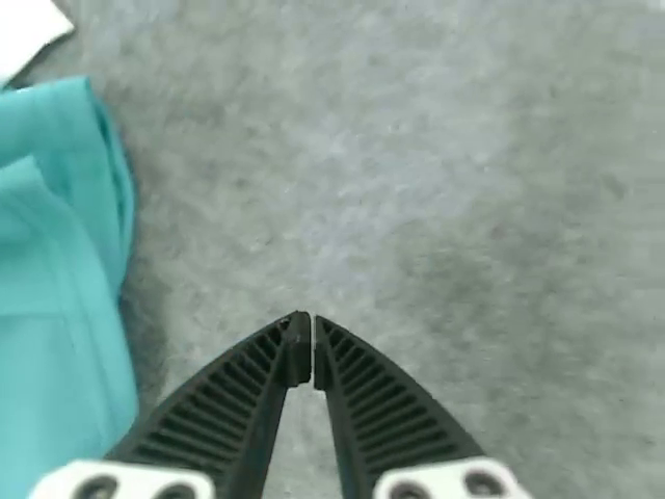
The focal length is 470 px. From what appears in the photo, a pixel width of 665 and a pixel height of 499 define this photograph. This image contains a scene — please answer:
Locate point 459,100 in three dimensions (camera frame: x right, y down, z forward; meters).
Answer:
(0.055, -0.070, 0.220)

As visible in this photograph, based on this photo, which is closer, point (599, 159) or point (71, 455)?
point (71, 455)

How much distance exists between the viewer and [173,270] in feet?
0.668

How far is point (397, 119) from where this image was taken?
0.216m

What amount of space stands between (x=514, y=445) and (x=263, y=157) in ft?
0.580

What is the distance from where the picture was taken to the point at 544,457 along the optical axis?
222 mm

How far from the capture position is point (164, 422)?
89 millimetres

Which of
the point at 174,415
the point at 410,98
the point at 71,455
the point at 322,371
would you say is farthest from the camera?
the point at 410,98

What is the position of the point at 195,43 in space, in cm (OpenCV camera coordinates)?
(-6.4, -9.1, 20.7)

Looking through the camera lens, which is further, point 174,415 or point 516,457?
point 516,457

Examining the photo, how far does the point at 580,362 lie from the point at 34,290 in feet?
0.785

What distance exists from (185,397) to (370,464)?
40 millimetres

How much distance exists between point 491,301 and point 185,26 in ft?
0.609

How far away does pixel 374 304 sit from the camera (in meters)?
0.214

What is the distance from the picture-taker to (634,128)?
230 mm

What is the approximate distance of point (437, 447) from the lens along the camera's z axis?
3.32 inches

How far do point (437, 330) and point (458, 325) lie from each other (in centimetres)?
1.0

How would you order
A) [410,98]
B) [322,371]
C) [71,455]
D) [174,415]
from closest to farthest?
1. [174,415]
2. [322,371]
3. [71,455]
4. [410,98]

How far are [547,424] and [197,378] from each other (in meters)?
0.184

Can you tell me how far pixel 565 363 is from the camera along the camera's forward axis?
0.735 feet

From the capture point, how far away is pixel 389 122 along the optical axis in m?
0.216

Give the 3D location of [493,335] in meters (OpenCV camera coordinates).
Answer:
(0.071, 0.040, 0.220)
